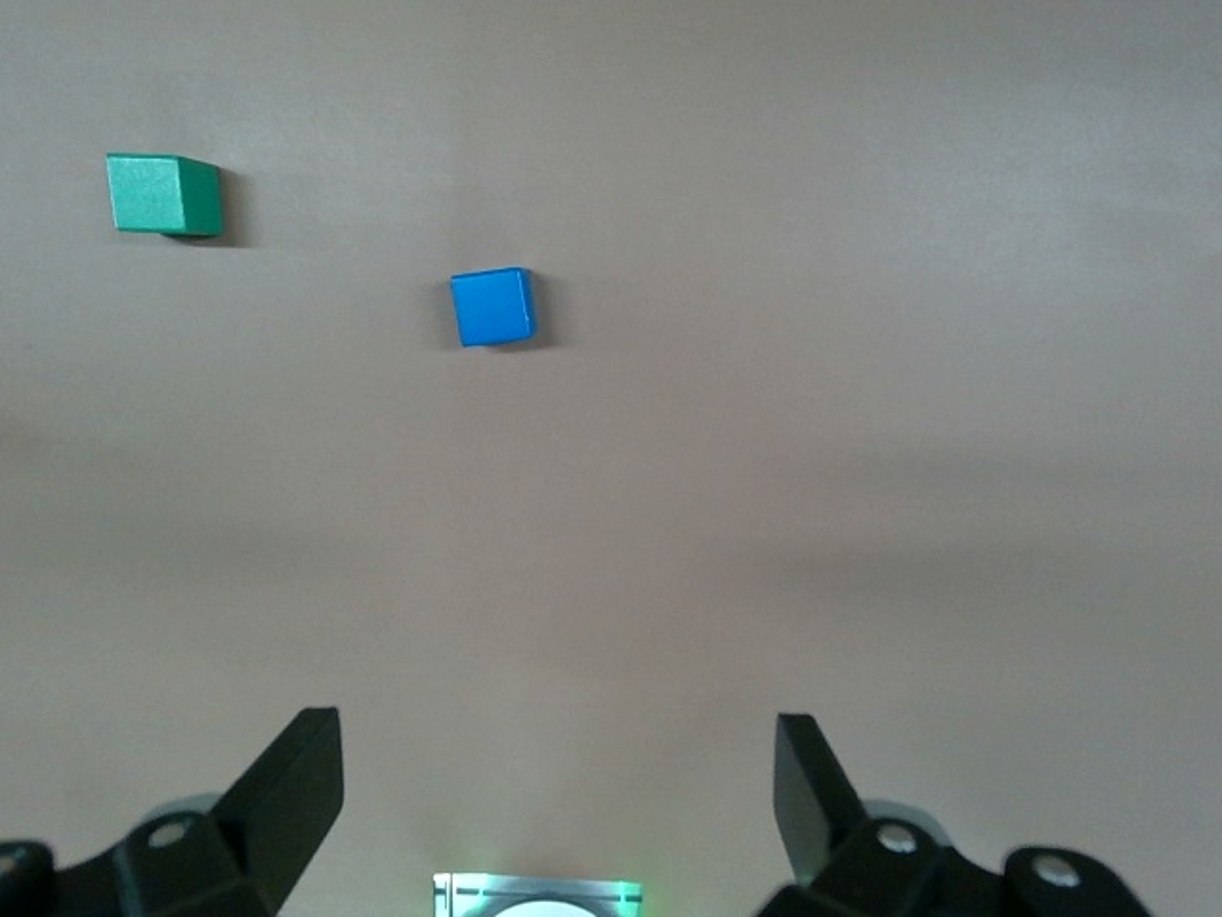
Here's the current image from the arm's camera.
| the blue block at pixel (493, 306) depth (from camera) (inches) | 20.1 |
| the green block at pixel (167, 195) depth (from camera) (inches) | 19.2 |
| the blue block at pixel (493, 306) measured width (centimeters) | 5.3 |
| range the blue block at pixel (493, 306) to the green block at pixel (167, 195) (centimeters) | 22.7 |
